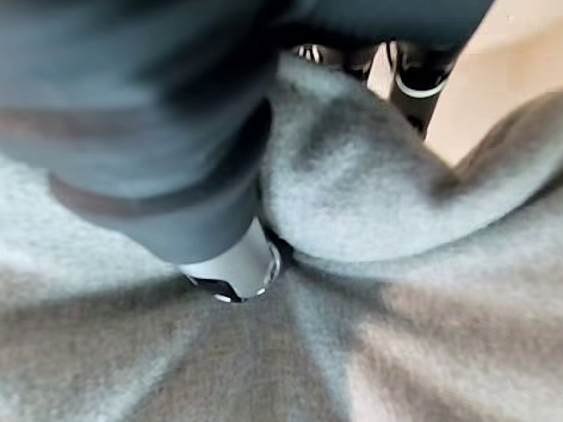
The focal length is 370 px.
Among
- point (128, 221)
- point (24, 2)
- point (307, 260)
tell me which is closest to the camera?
point (24, 2)

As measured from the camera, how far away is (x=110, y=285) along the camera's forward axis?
99 mm

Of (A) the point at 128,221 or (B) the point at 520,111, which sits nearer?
(A) the point at 128,221

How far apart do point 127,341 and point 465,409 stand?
0.091 metres

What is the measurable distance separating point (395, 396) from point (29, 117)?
0.103 meters

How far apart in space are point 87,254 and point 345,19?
79 mm

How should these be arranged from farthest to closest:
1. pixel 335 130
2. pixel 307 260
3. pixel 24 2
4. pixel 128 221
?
pixel 307 260 > pixel 335 130 > pixel 128 221 > pixel 24 2

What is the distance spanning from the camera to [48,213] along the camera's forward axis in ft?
0.278

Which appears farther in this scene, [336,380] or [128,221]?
[336,380]

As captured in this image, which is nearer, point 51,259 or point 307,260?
point 51,259

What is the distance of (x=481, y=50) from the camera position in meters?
0.458

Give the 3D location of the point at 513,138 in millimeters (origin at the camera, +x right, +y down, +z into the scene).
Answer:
(59, -18, 103)

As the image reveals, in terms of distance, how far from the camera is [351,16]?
0.246ft

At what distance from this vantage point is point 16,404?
0.278 ft

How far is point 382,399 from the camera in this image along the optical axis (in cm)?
10.0

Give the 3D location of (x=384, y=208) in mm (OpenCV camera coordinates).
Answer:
(26, -1, 98)

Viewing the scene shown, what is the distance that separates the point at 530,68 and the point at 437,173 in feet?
1.261

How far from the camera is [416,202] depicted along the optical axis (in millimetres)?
98

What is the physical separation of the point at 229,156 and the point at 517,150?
0.075 meters

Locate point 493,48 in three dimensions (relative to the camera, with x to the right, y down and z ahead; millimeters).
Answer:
(230, -176, 443)

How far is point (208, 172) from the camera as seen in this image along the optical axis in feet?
0.231

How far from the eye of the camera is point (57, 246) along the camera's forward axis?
0.090 meters

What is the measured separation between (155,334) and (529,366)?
0.099m
